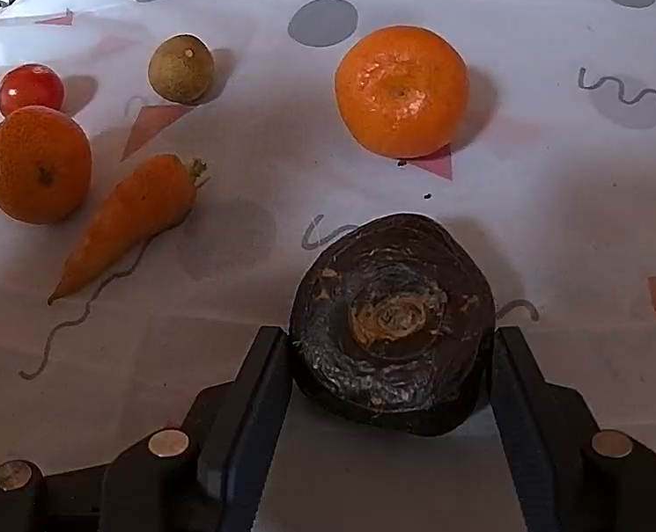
<question>closer to camera: point [558, 111] or point [302, 4]?
A) point [302, 4]
B) point [558, 111]</question>
<answer>B)</answer>
<question>At what distance from the camera does point [322, 97] appear?
A) 0.055 meters
B) 0.102 meters
C) 0.188 meters</question>
<answer>C)</answer>
<question>How far are point [500, 310] and point [491, 411] from each other?
A) 0.116 meters
B) 0.027 meters
C) 0.239 meters
D) 0.056 meters</question>
<answer>B)</answer>
<question>i need the depth for point [491, 411]
A) 0.018 meters
B) 0.118 meters
C) 0.033 meters
D) 0.063 meters</question>
<answer>B)</answer>
<question>Determine whether point [120, 432] is positioned farther from the camera than point [574, 427].
A) No
B) Yes</question>
<answer>B)</answer>
<question>Where along the depth axis is point [500, 310], counting from the camera?
A) 0.133 meters
B) 0.190 meters
C) 0.093 meters</question>
<answer>A)</answer>
<question>Estimate how far point [120, 432] lies from point [574, 427] in the physical scene.
A) 0.192 meters
B) 0.105 meters
C) 0.058 meters
D) 0.351 meters</question>
<answer>B)</answer>
